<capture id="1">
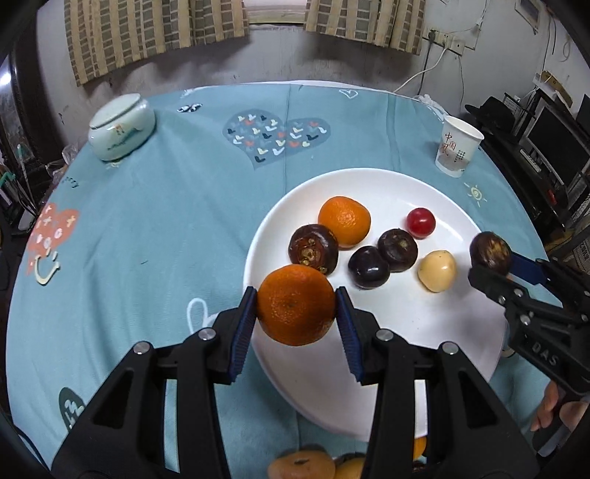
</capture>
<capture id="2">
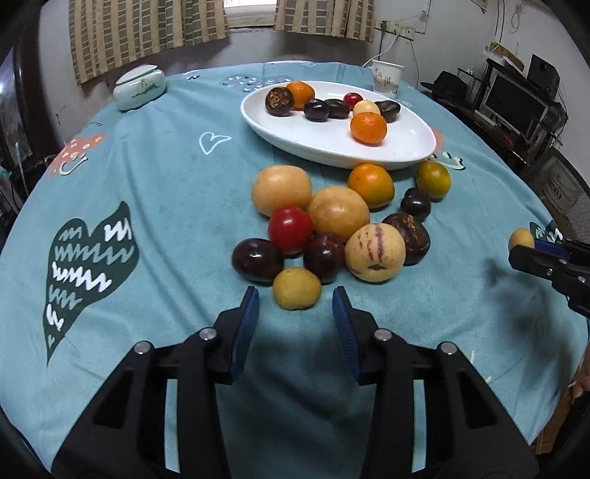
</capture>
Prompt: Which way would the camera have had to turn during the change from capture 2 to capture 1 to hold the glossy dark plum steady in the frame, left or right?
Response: right

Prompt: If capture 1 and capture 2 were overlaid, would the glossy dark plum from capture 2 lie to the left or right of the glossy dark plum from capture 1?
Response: left

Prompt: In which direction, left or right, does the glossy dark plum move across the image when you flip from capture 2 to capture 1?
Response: right

